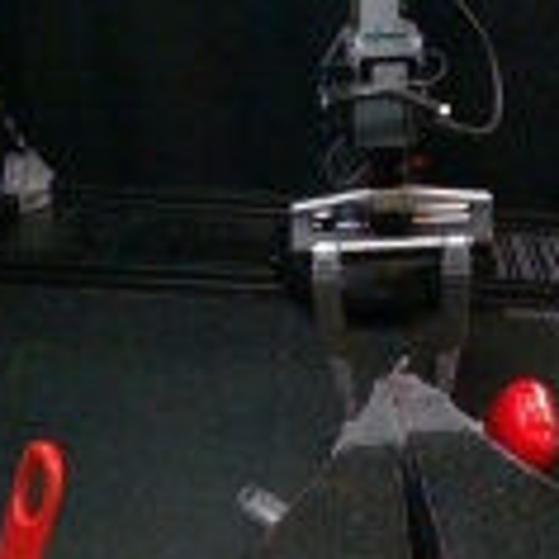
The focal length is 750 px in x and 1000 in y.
Prompt: Along the viewing direction, how far away is the spot at pixel (111, 305)? Answer in a sentence.
Response: I'd estimate 77.6 cm.

Prompt: Estimate, in the real 3D scene, the distance from the spot at pixel (82, 480) to the spot at pixel (111, 305). Tell me briefly.
Response: Roughly 21.5 cm in a straight line.

Prompt: Checking: how far is the spot at pixel (82, 480) from my camera right now? Tell me briefly.
Response: Approximately 58.4 cm.

Prompt: Tell me how far into the scene the spot at pixel (513, 144) sits, measured from the camera. Answer in a sentence.
Response: I'd estimate 95.3 cm.

